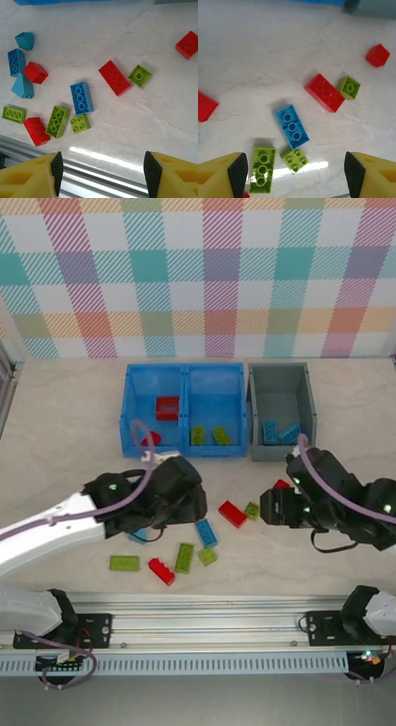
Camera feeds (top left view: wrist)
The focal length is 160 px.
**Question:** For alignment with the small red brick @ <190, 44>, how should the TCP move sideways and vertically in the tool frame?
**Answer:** right by 14.4 cm, up by 3.7 cm

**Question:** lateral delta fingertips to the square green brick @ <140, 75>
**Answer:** right by 6.9 cm

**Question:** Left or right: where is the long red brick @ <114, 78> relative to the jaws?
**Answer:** right

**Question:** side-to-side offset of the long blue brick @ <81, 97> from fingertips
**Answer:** left by 4.2 cm

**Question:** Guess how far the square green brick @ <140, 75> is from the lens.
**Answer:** 28.9 cm

